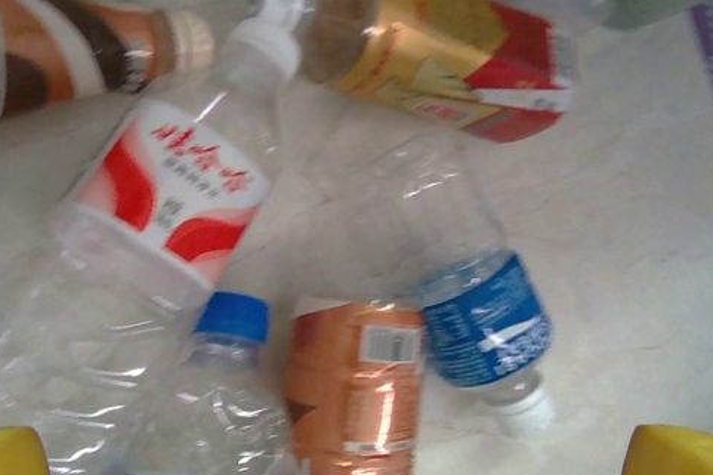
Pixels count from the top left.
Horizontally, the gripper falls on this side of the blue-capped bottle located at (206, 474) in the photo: right
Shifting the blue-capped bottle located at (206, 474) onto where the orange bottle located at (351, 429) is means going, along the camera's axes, 0.049m right, 0.006m up and 0.029m forward.
